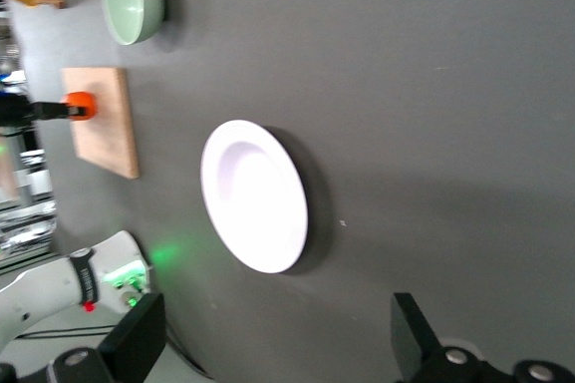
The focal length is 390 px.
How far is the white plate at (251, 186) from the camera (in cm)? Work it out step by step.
Physical size ≈ 21.5 cm
Edge pixels: (219, 127), (289, 266)
Size in the image = sqrt((289 - 219)^2 + (266 - 127)^2) = 156 px
Distance = focal length * physical size / size in the image = 390 * 21.5 / 156 = 53.8 cm
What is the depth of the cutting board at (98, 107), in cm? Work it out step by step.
Physical size ≈ 23.9 cm
Edge pixels: (93, 68), (107, 169)
Size in the image = sqrt((107 - 93)^2 + (169 - 68)^2) = 102 px
Distance = focal length * physical size / size in the image = 390 * 23.9 / 102 = 91.4 cm
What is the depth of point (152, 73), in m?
0.711
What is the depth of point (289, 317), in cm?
58.5
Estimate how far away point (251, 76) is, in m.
0.528
